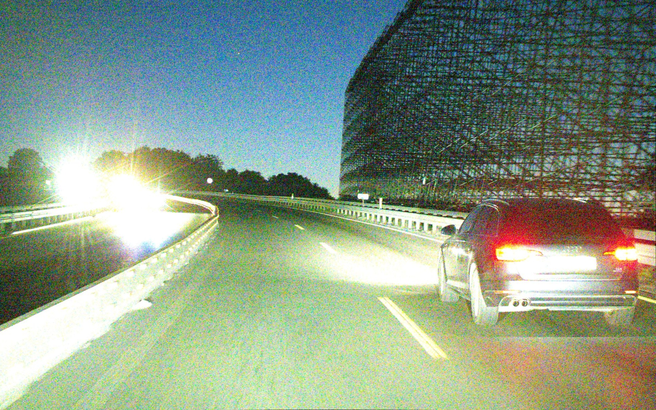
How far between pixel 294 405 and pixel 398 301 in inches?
307

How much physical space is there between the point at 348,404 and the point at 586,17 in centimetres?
3942

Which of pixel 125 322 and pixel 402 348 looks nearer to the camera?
pixel 402 348

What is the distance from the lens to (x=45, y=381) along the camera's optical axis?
9.18m

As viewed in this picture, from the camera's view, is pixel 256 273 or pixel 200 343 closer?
pixel 200 343

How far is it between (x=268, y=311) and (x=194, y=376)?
201 inches

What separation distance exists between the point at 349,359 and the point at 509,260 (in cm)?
213

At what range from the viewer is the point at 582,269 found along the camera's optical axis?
1116cm

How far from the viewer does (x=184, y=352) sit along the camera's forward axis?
11.0 metres

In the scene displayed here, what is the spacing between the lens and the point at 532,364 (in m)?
10.5

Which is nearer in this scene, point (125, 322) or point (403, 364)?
point (403, 364)

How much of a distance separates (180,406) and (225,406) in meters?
0.32

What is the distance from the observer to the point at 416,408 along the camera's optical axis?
8.26 m

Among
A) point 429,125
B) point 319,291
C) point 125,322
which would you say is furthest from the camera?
point 429,125

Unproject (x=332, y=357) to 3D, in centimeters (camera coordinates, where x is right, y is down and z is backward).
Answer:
(6, 142, -1069)

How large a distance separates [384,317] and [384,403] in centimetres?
572

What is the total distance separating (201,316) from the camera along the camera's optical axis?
14135 millimetres

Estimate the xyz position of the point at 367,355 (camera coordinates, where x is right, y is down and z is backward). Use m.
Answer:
(0.38, 1.42, -10.85)

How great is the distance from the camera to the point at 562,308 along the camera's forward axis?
11291 mm

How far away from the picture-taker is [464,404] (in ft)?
27.7

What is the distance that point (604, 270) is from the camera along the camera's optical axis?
1139 centimetres

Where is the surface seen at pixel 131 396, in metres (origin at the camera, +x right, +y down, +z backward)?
(-1.44, 1.44, -8.69)

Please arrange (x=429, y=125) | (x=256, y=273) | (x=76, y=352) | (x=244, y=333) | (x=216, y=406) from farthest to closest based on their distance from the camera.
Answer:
(x=429, y=125)
(x=256, y=273)
(x=244, y=333)
(x=76, y=352)
(x=216, y=406)
